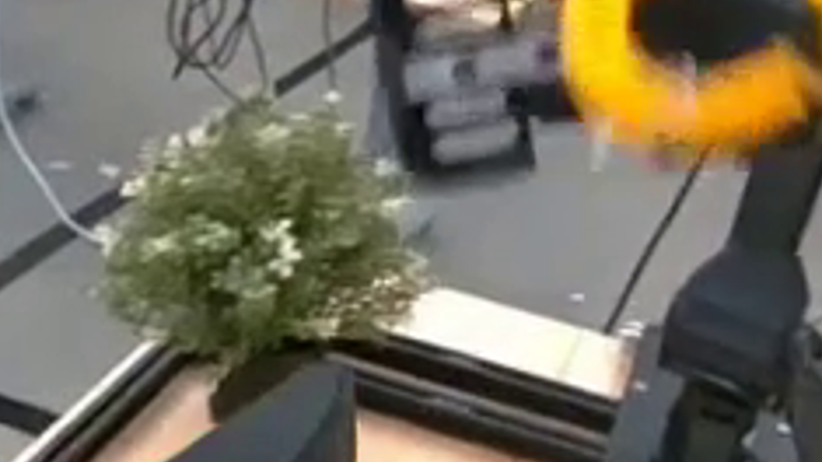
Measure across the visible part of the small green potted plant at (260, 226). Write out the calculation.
Physical size ~ 18.6 cm
Opposite edges: (103, 261), (408, 195)
Size in the image = sqrt((408 - 103)**2 + (261 - 195)**2) = 312 px
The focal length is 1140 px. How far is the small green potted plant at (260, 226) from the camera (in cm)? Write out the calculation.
Depth = focal length * physical size / size in the image = 1140 * 18.6 / 312 = 68.0 cm
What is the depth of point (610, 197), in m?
3.304
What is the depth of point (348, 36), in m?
3.711
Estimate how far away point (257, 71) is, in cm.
344.7
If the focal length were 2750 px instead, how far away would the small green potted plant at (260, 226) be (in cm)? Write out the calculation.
Depth = focal length * physical size / size in the image = 2750 * 18.6 / 312 = 163.9 cm
